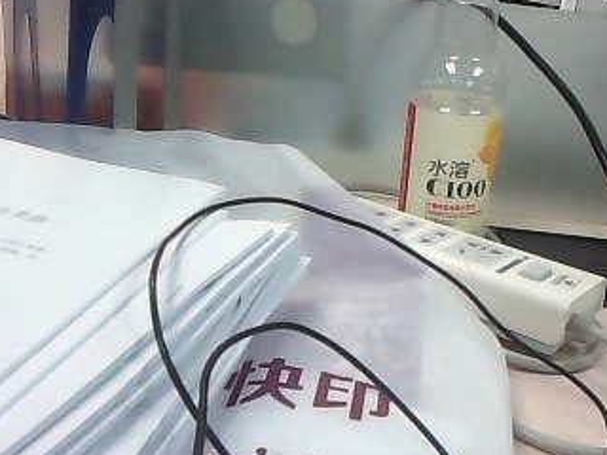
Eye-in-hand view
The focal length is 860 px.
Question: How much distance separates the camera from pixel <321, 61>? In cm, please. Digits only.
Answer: 65.7

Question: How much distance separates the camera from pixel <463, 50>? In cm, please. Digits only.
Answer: 55.1

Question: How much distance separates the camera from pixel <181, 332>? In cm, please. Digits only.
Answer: 34.0

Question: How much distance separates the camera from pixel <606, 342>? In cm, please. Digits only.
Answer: 47.7

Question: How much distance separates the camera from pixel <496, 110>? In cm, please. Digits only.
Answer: 56.4

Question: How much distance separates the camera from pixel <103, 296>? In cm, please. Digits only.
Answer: 35.1

